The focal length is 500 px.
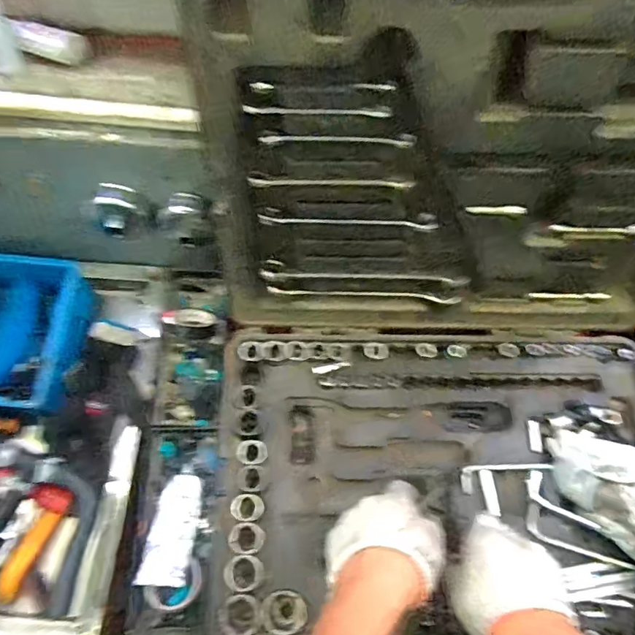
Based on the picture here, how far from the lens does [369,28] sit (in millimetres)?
417

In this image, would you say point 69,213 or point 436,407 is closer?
point 436,407

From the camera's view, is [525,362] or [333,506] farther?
[525,362]

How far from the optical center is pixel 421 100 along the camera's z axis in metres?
0.453

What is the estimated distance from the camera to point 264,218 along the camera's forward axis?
0.538 meters

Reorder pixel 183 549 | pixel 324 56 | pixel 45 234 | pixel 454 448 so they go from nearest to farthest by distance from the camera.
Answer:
pixel 324 56, pixel 183 549, pixel 454 448, pixel 45 234

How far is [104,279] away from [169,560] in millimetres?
394

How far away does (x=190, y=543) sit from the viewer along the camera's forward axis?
19.99 inches

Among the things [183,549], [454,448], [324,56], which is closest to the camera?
[324,56]

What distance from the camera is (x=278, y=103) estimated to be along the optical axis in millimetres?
462

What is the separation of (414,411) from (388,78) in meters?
0.345

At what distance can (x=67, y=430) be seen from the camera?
60.2 cm

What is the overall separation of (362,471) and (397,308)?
194 millimetres

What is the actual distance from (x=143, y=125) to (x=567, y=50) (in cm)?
40.3

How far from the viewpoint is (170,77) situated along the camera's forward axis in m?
0.560

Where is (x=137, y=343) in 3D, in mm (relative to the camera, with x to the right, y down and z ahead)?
(-243, 39, 679)

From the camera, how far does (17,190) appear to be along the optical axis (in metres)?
0.656

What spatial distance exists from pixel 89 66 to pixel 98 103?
0.035 m

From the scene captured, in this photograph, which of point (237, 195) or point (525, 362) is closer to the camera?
point (237, 195)

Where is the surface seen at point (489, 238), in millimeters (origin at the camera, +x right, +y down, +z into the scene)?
(180, -78, 543)

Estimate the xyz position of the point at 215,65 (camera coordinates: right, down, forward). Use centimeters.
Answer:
(-8.3, -20.0, 43.8)

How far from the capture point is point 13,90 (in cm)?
54.9

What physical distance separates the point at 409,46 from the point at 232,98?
0.150 metres
